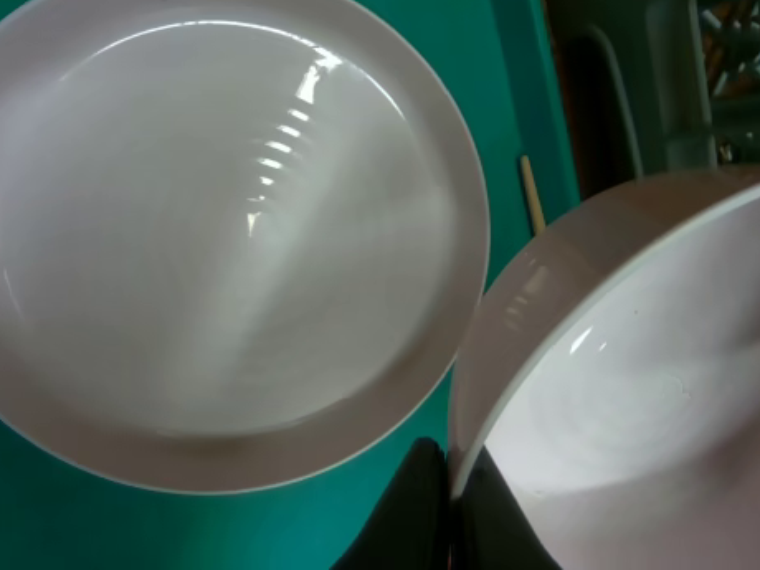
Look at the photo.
how far to strafe and how far to raise or lower to aim at the white bowl at (204, 207) Left 3.6 inches / up 0.2 inches.
How far forward along the approach axis does the white bowl at (204, 207) sit relative to the gripper's fingertips? About 4.7 inches.
